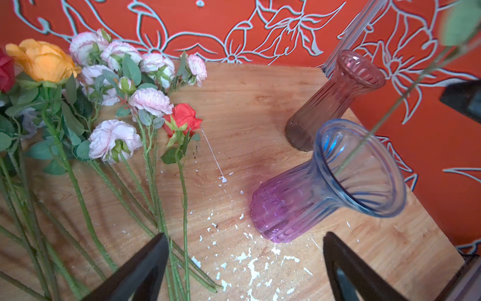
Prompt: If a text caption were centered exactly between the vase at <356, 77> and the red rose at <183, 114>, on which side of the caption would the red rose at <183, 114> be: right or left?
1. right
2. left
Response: 2.

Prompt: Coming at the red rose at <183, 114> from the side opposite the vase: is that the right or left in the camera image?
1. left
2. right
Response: 1.

